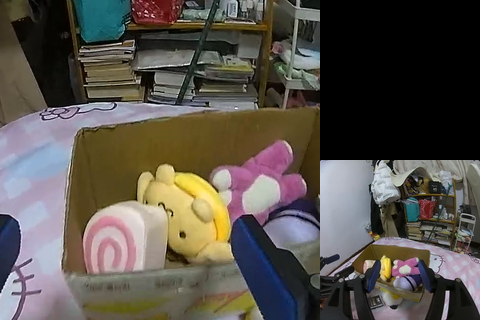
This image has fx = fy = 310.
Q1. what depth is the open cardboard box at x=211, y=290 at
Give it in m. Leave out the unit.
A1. 0.185

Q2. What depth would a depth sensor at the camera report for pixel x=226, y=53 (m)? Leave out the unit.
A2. 1.091

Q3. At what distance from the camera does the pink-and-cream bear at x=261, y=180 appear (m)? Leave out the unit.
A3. 0.284

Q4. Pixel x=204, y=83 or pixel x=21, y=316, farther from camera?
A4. pixel x=204, y=83

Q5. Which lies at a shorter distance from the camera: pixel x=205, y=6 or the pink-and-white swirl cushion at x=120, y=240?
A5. pink-and-white swirl cushion at x=120, y=240

